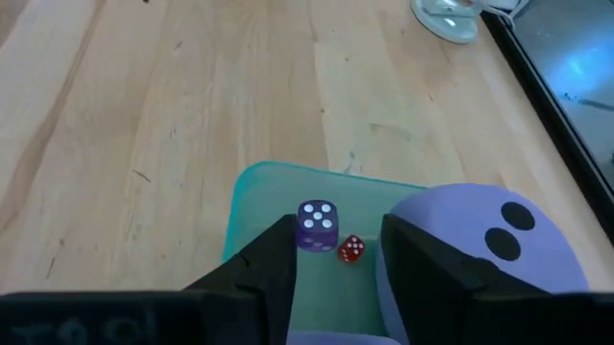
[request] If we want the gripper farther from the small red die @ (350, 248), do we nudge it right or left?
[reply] Left.
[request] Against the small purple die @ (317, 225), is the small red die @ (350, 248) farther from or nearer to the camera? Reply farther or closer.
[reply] Farther.
